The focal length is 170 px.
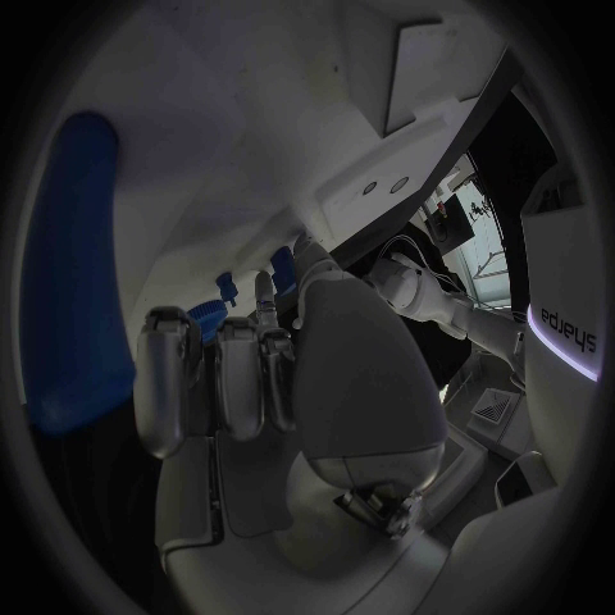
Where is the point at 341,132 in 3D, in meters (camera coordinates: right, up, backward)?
(0.018, 0.067, -0.065)

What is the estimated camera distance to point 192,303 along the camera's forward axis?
0.132 meters

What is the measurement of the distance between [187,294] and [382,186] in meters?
0.177

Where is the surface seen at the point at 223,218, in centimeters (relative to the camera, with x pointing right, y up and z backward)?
(-4.0, 3.6, -7.7)

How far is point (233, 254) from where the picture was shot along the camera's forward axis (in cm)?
11.3

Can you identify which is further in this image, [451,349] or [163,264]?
[451,349]

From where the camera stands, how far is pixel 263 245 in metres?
0.113

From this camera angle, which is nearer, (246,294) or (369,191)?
(369,191)

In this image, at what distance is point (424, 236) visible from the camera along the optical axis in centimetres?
125.9

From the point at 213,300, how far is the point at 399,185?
0.679ft

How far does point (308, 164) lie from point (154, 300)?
11.5 cm

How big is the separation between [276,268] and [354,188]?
0.254 feet

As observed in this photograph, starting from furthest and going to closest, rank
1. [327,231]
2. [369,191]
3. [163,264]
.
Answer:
1. [327,231]
2. [369,191]
3. [163,264]

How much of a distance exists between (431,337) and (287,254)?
4.766 ft

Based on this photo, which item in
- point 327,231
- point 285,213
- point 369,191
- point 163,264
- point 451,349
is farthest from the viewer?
point 451,349

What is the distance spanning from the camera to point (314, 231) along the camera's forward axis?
0.507 ft

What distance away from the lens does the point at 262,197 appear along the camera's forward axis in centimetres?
8.1

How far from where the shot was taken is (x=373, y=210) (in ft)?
0.609

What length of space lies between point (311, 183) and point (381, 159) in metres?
0.051

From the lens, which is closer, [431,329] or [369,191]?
[369,191]

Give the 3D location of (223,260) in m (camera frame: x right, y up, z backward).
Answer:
(-0.056, 0.026, -0.111)

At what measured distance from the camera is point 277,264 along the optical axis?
0.135 m

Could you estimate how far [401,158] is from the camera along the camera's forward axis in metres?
0.099
